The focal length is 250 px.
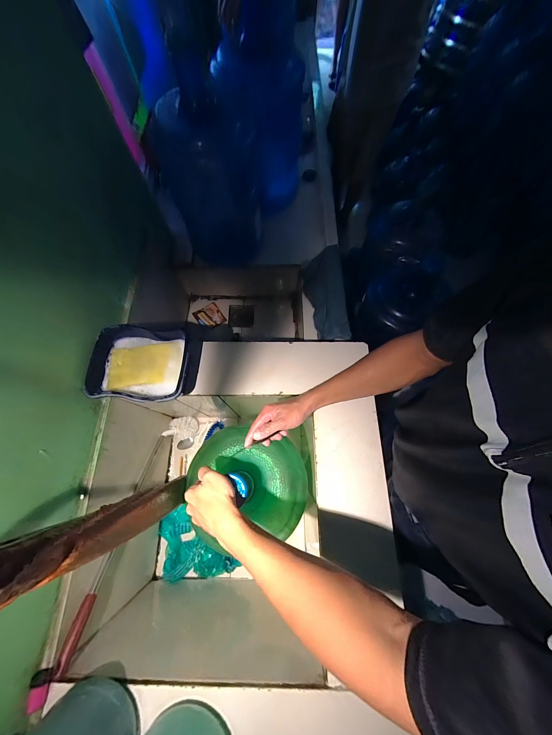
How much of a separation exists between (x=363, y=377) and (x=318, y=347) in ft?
0.605

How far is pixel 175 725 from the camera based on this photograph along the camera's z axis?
35.4 cm

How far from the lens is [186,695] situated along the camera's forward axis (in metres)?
0.404

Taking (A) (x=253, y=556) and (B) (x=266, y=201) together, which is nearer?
(A) (x=253, y=556)

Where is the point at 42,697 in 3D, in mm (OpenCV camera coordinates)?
(-380, 538, 403)

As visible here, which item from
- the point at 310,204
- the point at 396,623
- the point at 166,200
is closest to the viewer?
the point at 396,623

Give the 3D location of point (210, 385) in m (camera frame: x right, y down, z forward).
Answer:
(-0.152, 0.042, 0.573)

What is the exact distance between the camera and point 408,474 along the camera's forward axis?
34.4cm

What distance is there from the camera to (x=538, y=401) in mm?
175

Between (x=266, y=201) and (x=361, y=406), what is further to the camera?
(x=266, y=201)

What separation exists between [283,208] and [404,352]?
0.882 m

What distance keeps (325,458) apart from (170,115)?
2.863 feet

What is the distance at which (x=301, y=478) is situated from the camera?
1.632 ft

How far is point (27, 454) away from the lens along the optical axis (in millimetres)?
404

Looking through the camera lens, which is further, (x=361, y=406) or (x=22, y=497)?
(x=361, y=406)

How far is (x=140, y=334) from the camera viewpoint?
573 millimetres

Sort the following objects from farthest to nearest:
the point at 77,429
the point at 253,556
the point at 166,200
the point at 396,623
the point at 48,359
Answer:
the point at 166,200 > the point at 77,429 > the point at 48,359 > the point at 253,556 > the point at 396,623

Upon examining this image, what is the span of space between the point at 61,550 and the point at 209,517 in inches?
7.61

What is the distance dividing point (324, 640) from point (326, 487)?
0.278 metres

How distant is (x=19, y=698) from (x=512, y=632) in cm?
68.3

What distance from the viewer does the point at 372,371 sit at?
43.7cm

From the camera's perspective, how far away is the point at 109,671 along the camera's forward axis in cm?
43.7

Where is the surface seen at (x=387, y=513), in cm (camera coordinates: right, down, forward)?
(21.7, 28.4, 48.2)
